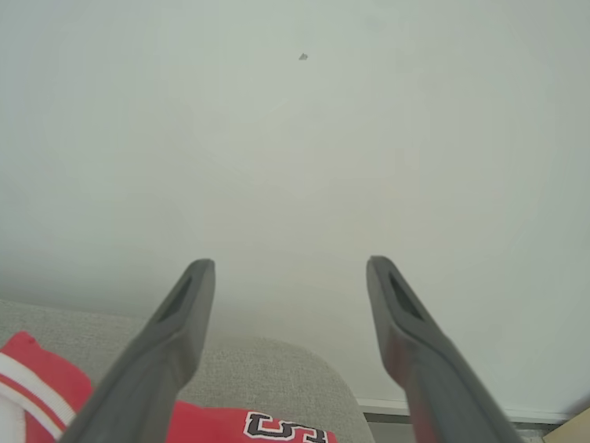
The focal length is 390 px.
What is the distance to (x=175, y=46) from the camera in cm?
29.1

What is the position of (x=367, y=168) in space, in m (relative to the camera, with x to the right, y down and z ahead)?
(0.068, -0.049, 0.362)

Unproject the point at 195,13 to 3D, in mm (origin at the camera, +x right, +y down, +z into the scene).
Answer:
(-70, -145, 282)

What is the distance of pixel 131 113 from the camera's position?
0.310 metres

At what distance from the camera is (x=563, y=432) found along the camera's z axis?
2.446ft

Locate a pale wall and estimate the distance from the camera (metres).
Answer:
(304, 144), 0.342 metres

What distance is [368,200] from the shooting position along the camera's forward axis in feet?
1.246

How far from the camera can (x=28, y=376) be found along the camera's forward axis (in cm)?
17.8

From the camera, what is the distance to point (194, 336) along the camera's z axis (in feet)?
0.288

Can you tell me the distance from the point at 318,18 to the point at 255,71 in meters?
0.060

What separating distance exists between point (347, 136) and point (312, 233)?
102 millimetres

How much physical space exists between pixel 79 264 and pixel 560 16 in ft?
1.552

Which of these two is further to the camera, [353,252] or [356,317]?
[356,317]

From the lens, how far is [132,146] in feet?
1.060

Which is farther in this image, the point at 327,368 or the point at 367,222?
the point at 367,222

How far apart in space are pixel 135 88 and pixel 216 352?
213 millimetres

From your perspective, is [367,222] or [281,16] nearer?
[281,16]

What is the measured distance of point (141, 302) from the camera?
0.407 meters
